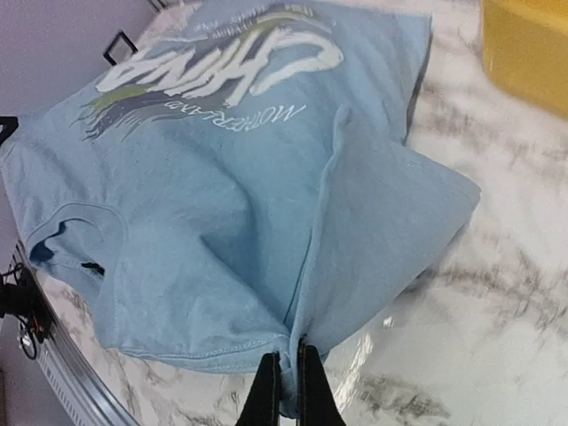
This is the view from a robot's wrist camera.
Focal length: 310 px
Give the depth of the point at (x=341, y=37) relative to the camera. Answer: 30.9 cm
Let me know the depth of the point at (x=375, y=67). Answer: 28.3 cm
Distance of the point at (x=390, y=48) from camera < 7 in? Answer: no
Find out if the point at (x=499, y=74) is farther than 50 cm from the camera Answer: no
